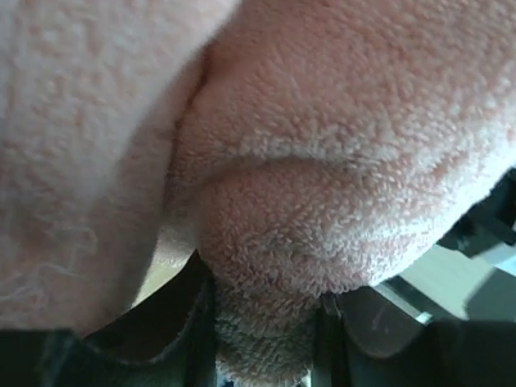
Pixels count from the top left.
[request] How close are the fingertips to the towel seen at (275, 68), distance-wise (meters)?
[reply] 0.072 metres
